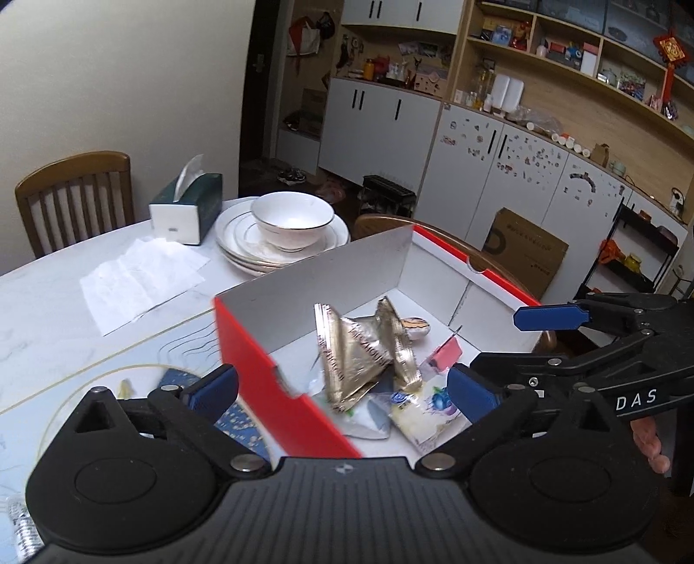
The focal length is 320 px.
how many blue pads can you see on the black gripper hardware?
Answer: three
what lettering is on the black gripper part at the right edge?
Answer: It has "DAS" printed on it in white letters.
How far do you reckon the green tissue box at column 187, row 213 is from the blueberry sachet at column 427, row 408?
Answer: Roughly 16.7 inches
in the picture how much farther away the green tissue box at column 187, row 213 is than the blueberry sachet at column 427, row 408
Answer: Roughly 7.1 inches
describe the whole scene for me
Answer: A dining table holds an open red-and-white box with foil and plastic packets inside, next to stacked dishes, a tissue box and a loose white tissue. Black gripper hardware fills the foreground. Behind the table are wooden chairs, white cabinets and cluttered shelves.
